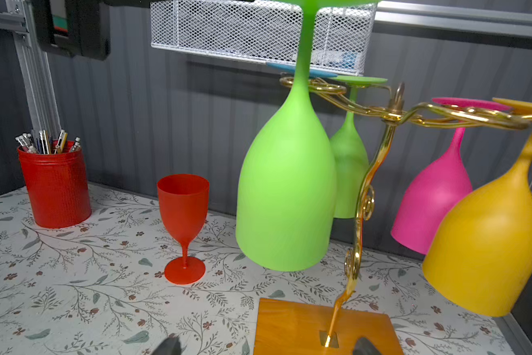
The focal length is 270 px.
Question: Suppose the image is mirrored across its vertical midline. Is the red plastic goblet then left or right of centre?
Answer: right

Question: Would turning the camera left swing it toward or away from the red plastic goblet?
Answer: toward

